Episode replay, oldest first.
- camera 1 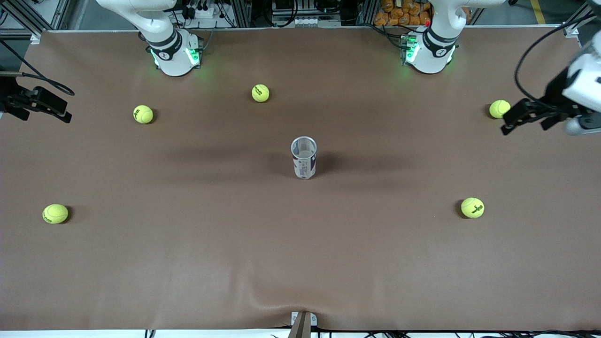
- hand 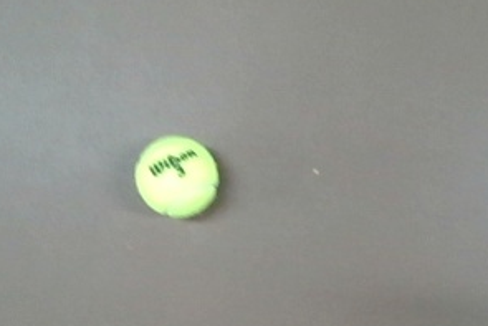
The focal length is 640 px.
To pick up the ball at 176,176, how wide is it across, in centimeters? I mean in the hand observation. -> 7.1 cm
